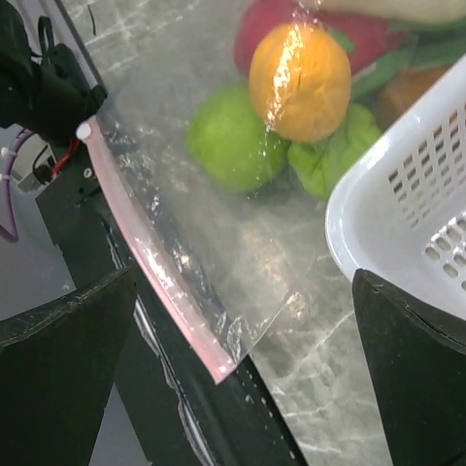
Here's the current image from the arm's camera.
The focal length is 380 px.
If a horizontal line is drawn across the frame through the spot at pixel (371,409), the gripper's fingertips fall above it.
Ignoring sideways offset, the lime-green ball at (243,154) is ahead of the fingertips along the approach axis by 0.137 metres.
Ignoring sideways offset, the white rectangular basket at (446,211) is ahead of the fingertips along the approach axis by 0.103 metres.
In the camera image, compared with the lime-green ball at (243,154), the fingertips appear lower.
